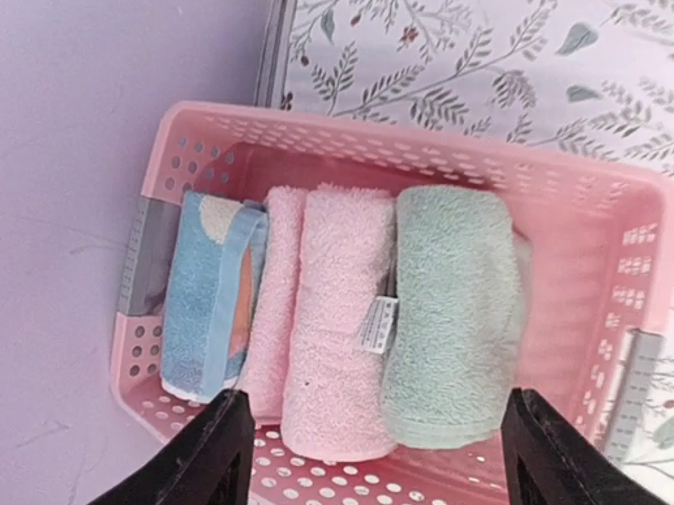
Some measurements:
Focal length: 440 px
Prompt: Toward which side of the picture must the pale sage-green terry towel @ (x=451, y=360) be pushed to come into line with the gripper?
Response: left

Prompt: With respect to the pale sage-green terry towel @ (x=451, y=360), what is the relative position of the white care label @ (x=378, y=324) along the camera's left/right, up/down and forward/back axes? Measure in cm. Positive means left and up and forward.
Response: (3.5, 1.2, 2.3)

